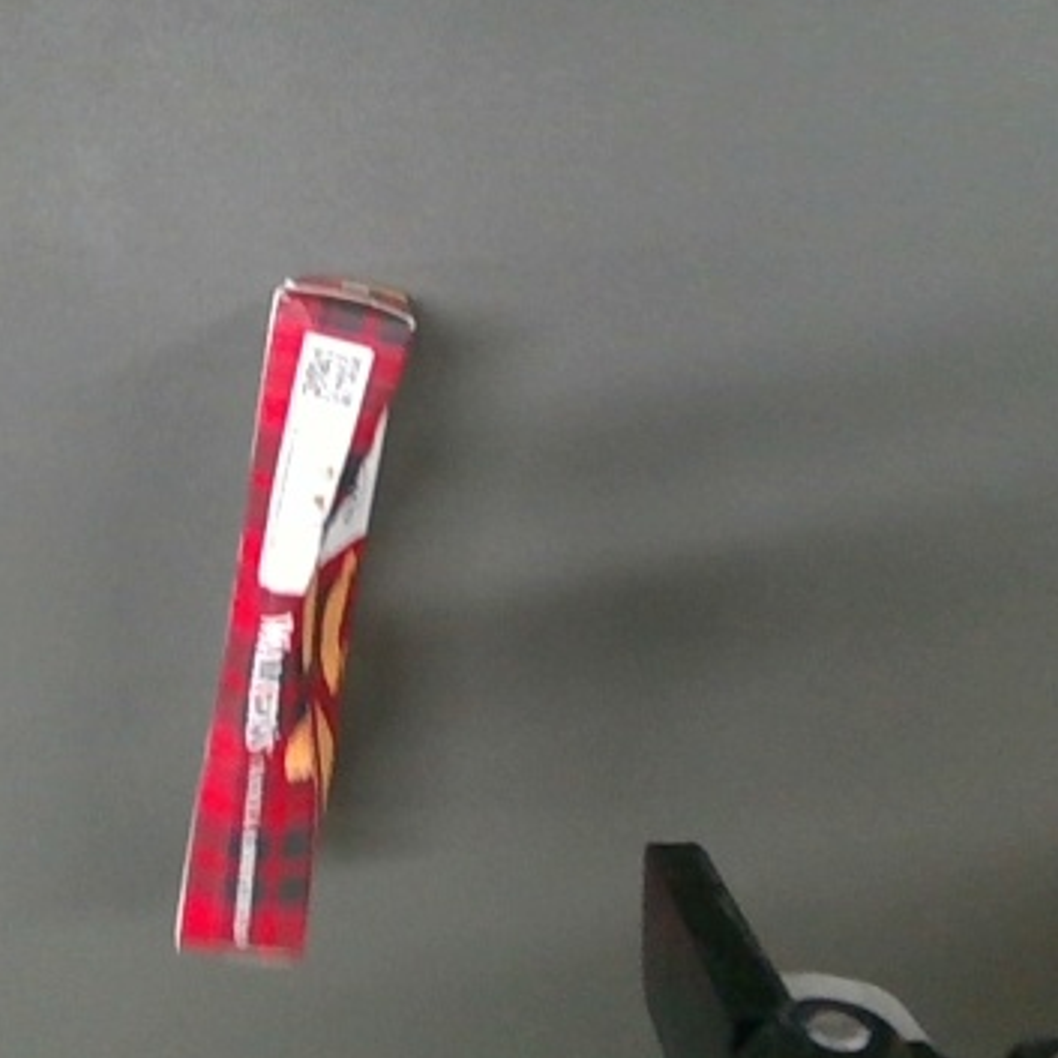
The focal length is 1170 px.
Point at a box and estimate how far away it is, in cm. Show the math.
Pixel: (298, 621)
Opposite edges: (237, 950), (348, 285)
Size in the image = √((348 − 237)² + (950 − 285)²) = 674 px
Actual size ≈ 21.0 cm
Distance from the camera = focal length × actual size ÷ size in the image = 1170 × 21.0 ÷ 674 = 36.5 cm
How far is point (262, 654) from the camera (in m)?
0.338
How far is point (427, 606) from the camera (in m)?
0.444
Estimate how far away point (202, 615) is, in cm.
44.5
